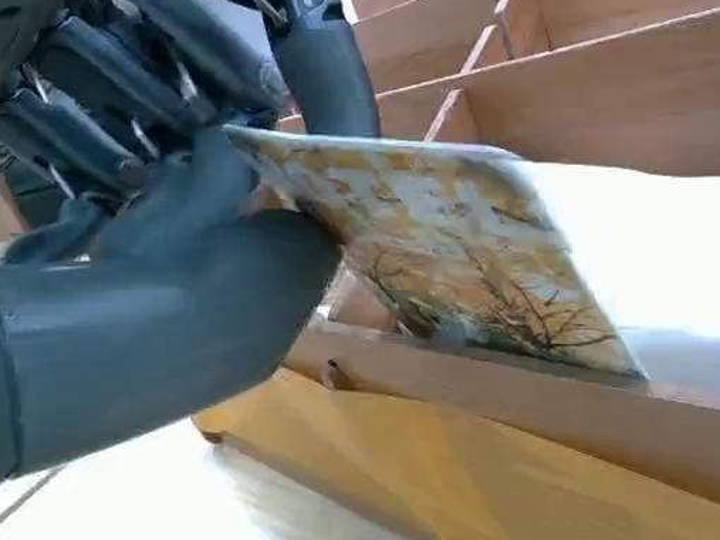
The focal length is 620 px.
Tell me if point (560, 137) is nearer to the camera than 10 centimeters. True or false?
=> false
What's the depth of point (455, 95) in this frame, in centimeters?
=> 18.0 centimeters
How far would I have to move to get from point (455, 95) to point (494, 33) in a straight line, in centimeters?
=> 2.8 centimeters
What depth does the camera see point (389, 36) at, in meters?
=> 0.236 meters
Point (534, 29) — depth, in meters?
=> 0.205 meters
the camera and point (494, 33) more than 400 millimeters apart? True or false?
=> false
